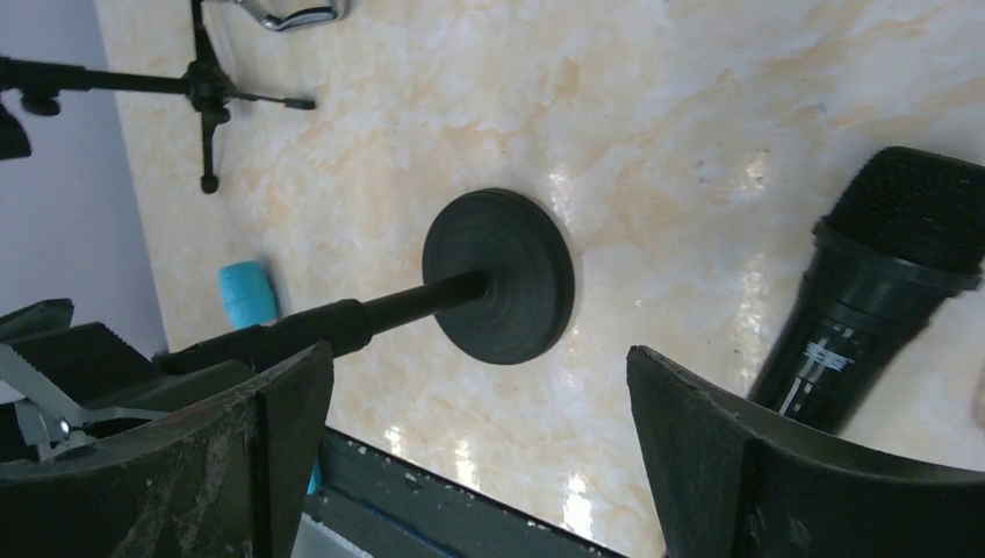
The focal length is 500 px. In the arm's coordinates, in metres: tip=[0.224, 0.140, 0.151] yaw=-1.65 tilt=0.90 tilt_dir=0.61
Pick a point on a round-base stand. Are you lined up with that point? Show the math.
Round-base stand: at (500, 273)
Spot straight below the gripper: (653, 277)
Error right in the picture ~ -0.086 m
Error up in the picture ~ -0.007 m
Picture right, in the arm's axes = (cos(yaw), sin(yaw)) = (cos(-1.65), sin(-1.65)) = (-0.079, -0.997)
Picture up, in the arm's axes = (-sin(yaw), cos(yaw)) = (0.997, -0.079)
Move = error right * picture right + error up * picture up = -0.086 * (-0.079, -0.997) + (-0.007) * (0.997, -0.079) = (0.000, 0.086) m
New position = tip + move = (0.224, 0.140) + (0.000, 0.086) = (0.224, 0.226) m
Length of the move = sqrt(0.000**2 + 0.086**2) = 0.086 m
Lined up (within 0.02 m)? 0.086 >= 0.02, so no
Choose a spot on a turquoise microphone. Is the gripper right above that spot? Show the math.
Turquoise microphone: at (247, 294)
Spot straight below the gripper: (653, 277)
Error right in the picture ~ -0.372 m
Error up in the picture ~ -0.064 m
Picture right, in the arm's axes = (cos(yaw), sin(yaw)) = (cos(-1.65), sin(-1.65)) = (-0.079, -0.997)
Picture up, in the arm's axes = (-sin(yaw), cos(yaw)) = (0.997, -0.079)
Move = error right * picture right + error up * picture up = -0.372 * (-0.079, -0.997) + (-0.064) * (0.997, -0.079) = (-0.034, 0.376) m
New position = tip + move = (0.224, 0.140) + (-0.034, 0.376) = (0.190, 0.516) m
Length of the move = sqrt((-0.034)**2 + 0.376**2) = 0.378 m
Lined up (within 0.02 m)? 0.378 >= 0.02, so no
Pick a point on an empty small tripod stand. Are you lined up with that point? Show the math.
Empty small tripod stand: at (203, 87)
Spot straight below the gripper: (653, 277)
Error right in the picture ~ -0.385 m
Error up in the picture ~ 0.119 m
Picture right, in the arm's axes = (cos(yaw), sin(yaw)) = (cos(-1.65), sin(-1.65)) = (-0.079, -0.997)
Picture up, in the arm's axes = (-sin(yaw), cos(yaw)) = (0.997, -0.079)
Move = error right * picture right + error up * picture up = -0.385 * (-0.079, -0.997) + 0.119 * (0.997, -0.079) = (0.149, 0.374) m
New position = tip + move = (0.224, 0.140) + (0.149, 0.374) = (0.373, 0.514) m
Length of the move = sqrt(0.149**2 + 0.374**2) = 0.403 m
Lined up (within 0.02 m)? 0.403 >= 0.02, so no
